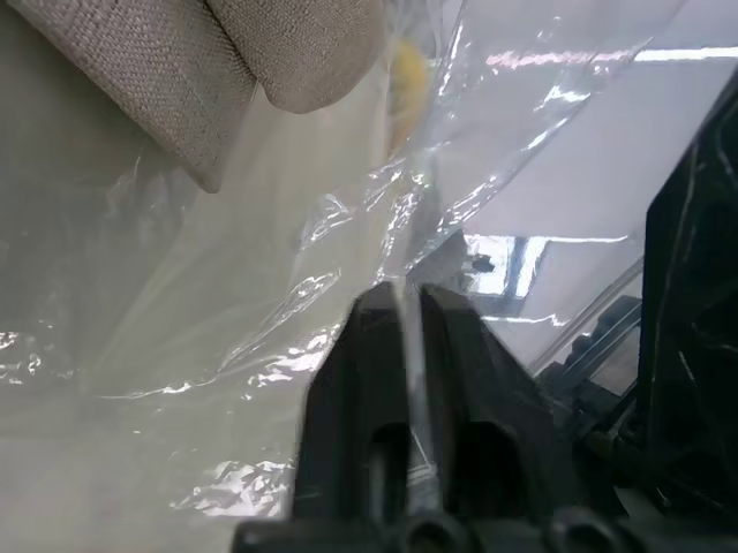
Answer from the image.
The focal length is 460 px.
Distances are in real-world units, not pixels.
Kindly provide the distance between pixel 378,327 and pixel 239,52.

6.8 cm

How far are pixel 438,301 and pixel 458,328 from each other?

0.8 cm

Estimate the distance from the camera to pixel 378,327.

7.7 cm

